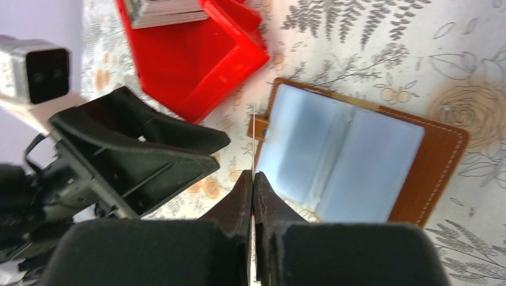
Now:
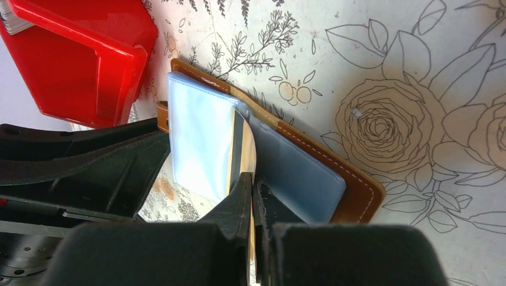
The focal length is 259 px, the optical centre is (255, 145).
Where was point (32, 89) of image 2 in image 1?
[141, 70]
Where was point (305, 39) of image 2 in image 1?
[412, 60]
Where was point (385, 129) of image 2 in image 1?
[467, 118]
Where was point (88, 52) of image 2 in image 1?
[181, 57]
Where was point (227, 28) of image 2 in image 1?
[343, 51]
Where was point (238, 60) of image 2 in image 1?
[347, 72]
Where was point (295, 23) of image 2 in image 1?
[406, 51]
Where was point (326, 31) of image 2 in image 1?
[429, 57]
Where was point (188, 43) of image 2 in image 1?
[298, 59]
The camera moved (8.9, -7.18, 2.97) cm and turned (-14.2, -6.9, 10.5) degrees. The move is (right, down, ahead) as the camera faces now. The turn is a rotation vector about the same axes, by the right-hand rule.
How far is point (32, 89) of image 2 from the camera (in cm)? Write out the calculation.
Match in image 1: (141, 70)
Lens distortion: small
Without the rotation = (141, 70) rotated by (14.2, 6.9, -10.5) degrees = (149, 21)
Parallax in x = 149 - 32 = 117 px
Pixels from centre = 149 - 255 = -106 px
Depth = (focal length × move right - pixels from centre × move ahead) / parallax = (259 × 8.9 - (-106) × 2.97) / 117 = (2305.1 - (-314.82)) / 117 = 2619.92 / 117 = 22.4 cm
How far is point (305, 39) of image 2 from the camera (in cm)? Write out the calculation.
Match in image 1: (412, 60)
Lens distortion: small
Without the rotation = (412, 60) rotated by (14.2, 6.9, -10.5) degrees = (457, -71)
Parallax in x = 457 - 305 = 152 px
Pixels from centre = 457 - 255 = 202 px
Depth = (focal length × move right - pixels from centre × move ahead) / parallax = (259 × 8.9 - 202 × 2.97) / 152 = (2305.1 - 599.94) / 152 = 1705.16 / 152 = 11.2 cm
